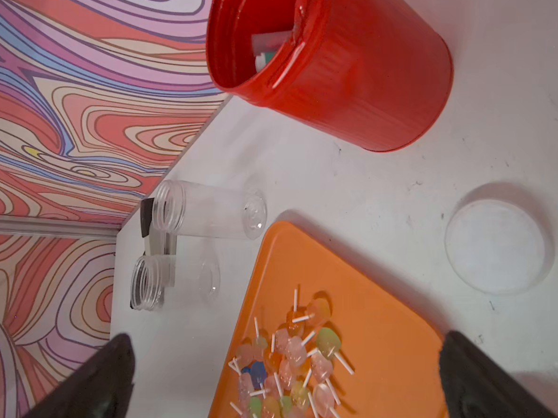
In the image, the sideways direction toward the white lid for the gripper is right.
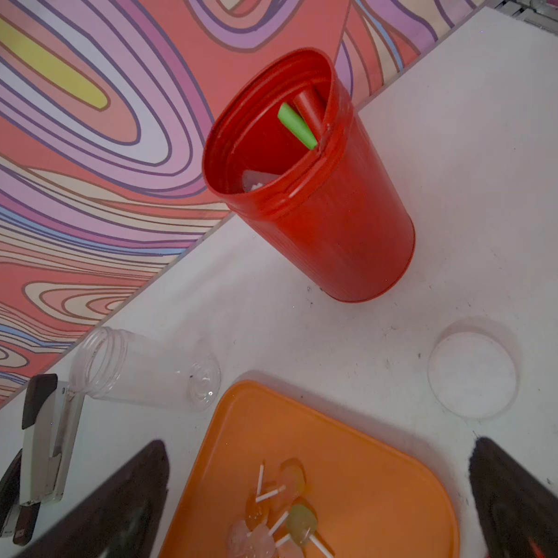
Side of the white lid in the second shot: right.
